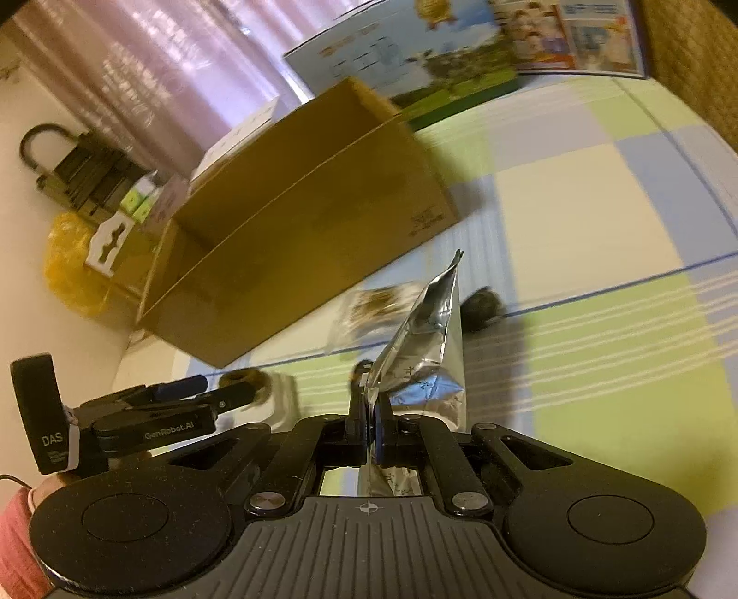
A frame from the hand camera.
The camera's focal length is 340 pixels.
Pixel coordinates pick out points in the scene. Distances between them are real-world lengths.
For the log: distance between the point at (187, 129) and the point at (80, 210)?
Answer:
Close to 66.6 centimetres.
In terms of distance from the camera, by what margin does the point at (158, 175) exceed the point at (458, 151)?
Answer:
The point at (158, 175) sits 80.6 centimetres further back.
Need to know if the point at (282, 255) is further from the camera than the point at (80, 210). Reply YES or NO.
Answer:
NO
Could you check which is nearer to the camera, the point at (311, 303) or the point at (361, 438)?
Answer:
The point at (361, 438) is closer.
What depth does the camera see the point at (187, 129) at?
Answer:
Somewhere near 131.2 centimetres.
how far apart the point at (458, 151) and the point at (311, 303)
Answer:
25.4 centimetres
